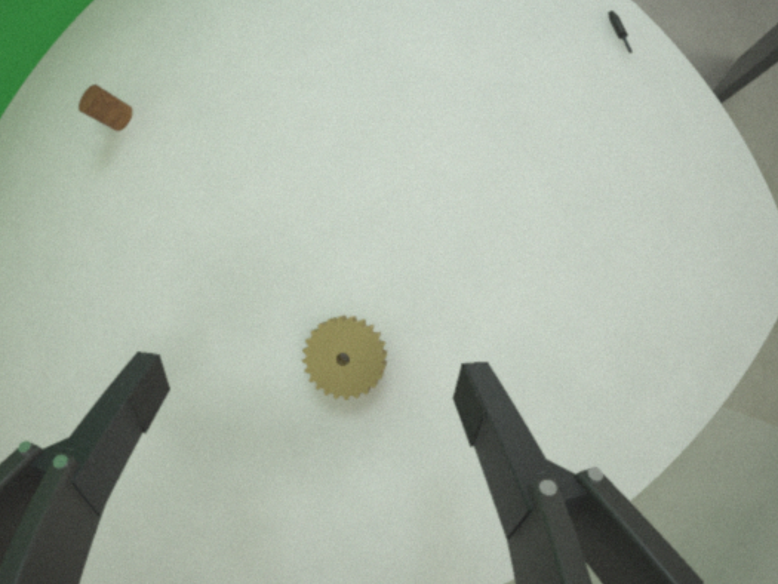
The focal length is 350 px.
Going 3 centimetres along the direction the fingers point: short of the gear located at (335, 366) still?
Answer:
Yes.
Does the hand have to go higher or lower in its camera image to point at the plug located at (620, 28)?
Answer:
up
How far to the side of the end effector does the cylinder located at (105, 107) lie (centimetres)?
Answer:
left: 18.4
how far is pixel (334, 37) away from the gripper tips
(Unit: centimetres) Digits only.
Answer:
23.8
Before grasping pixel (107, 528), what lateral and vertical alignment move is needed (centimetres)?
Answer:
left: 23.6 and down: 26.6
